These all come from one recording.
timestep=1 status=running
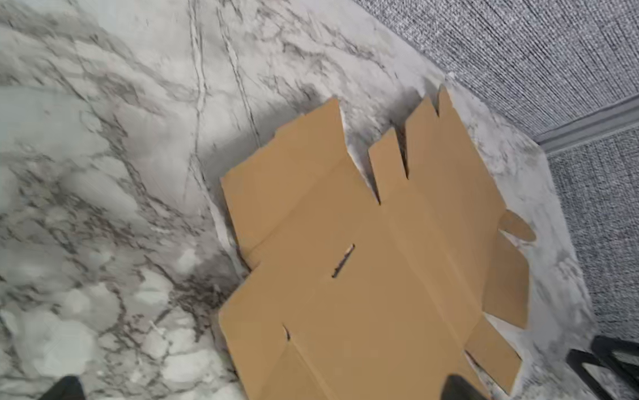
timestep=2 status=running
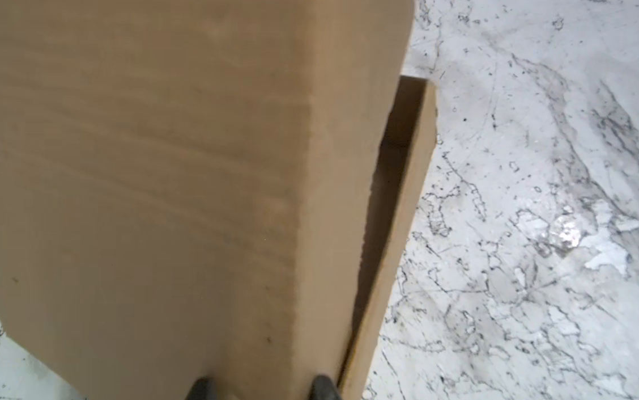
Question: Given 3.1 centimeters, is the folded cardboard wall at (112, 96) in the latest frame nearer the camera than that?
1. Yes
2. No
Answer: 2

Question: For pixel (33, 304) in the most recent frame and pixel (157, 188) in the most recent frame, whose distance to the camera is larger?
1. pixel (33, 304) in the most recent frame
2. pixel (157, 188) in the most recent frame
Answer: 1

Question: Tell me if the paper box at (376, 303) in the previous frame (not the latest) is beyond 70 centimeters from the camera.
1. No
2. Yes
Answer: 1

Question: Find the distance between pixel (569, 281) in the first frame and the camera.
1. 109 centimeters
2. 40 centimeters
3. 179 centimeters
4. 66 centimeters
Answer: 4

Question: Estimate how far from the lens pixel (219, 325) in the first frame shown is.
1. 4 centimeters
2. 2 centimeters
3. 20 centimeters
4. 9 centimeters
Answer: 3

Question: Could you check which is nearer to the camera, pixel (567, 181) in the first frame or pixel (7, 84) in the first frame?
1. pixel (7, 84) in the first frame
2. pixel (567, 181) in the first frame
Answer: 1

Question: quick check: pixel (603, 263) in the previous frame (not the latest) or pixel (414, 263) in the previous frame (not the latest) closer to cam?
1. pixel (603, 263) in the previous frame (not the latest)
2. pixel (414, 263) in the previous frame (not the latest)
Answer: 2

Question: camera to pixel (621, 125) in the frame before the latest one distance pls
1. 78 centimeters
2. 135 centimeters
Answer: 1

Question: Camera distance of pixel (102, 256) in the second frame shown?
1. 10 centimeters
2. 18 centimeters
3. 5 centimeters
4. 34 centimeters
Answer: 1

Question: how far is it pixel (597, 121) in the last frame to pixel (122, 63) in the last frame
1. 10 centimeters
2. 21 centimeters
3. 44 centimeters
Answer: 2

